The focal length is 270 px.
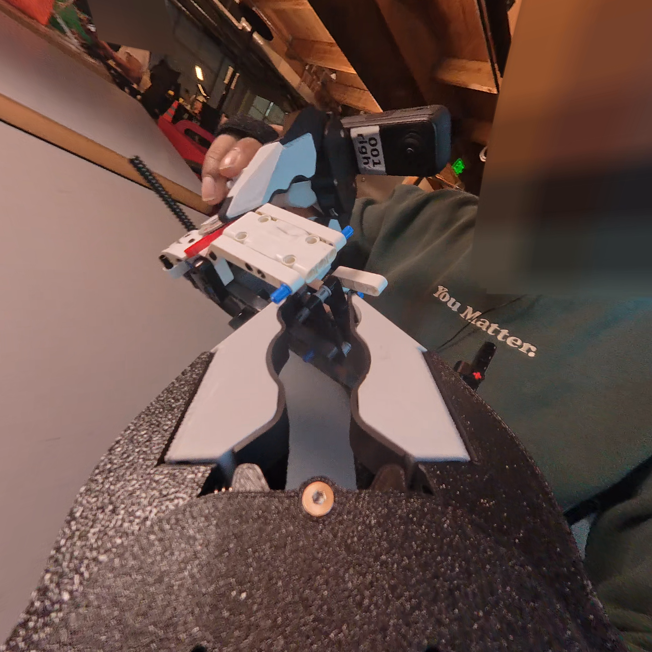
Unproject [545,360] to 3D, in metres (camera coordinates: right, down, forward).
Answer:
(0.202, 0.032, 0.252)

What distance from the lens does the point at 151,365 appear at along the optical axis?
21.4 cm

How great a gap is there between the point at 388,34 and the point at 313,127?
16.294ft

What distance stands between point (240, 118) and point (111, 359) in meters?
0.193

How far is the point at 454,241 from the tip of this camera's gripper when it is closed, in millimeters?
271

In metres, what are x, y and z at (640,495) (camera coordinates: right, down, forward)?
(0.251, 0.135, 0.218)

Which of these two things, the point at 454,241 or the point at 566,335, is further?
the point at 454,241

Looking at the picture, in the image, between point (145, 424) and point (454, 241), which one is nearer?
point (145, 424)

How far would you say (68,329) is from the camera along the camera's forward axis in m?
0.195

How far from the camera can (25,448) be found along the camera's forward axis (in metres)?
0.133

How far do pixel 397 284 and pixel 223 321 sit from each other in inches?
8.80

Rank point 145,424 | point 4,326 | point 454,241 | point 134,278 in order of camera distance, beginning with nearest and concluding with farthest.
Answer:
1. point 145,424
2. point 4,326
3. point 134,278
4. point 454,241

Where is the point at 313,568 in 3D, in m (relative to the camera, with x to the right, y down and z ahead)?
(-0.002, 0.039, 0.043)

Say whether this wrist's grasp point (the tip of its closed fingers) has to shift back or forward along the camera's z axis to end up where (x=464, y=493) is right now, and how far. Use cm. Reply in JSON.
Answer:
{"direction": "back", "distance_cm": 9.6}

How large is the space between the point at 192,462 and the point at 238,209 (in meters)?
0.129

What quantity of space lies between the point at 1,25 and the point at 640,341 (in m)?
1.518

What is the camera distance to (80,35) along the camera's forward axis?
2238 millimetres

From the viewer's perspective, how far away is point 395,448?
66mm

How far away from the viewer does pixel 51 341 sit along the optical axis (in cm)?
18.2

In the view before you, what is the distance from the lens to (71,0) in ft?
6.877

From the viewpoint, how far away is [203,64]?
4338 millimetres

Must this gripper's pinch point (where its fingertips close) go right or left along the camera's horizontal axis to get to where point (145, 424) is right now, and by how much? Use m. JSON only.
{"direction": "left", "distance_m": 0.046}

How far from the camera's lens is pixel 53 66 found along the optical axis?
28.17 inches

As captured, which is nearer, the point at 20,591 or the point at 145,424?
the point at 145,424

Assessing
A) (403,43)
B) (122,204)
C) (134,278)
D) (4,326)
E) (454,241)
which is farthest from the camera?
(403,43)

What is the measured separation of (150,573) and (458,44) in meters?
5.203

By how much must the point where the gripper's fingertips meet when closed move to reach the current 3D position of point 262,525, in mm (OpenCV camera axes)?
(-11, 50, -104)
